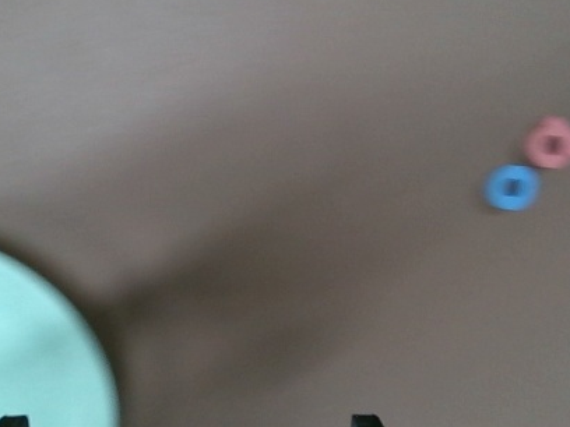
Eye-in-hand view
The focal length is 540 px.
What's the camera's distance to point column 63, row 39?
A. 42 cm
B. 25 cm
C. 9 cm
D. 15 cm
B. 25 cm
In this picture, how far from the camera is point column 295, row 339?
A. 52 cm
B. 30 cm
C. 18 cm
B. 30 cm
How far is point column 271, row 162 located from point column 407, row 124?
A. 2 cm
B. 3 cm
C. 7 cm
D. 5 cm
C. 7 cm
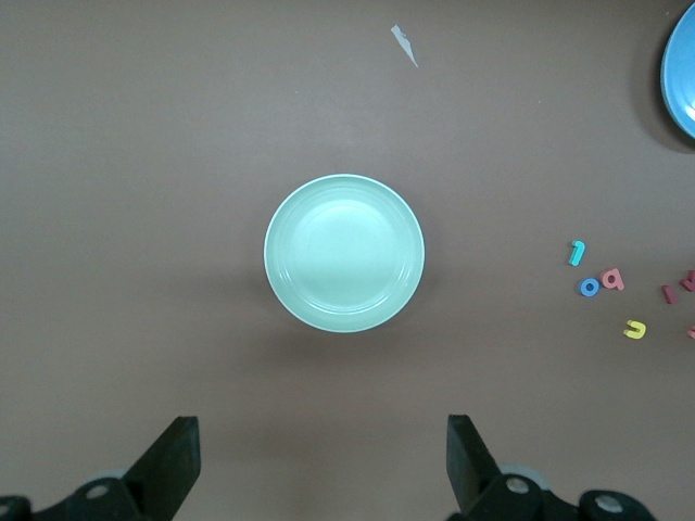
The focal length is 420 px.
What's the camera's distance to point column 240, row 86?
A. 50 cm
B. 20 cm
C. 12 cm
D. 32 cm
A. 50 cm
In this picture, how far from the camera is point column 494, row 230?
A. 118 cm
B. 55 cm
B. 55 cm
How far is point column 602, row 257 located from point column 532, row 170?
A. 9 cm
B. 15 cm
B. 15 cm
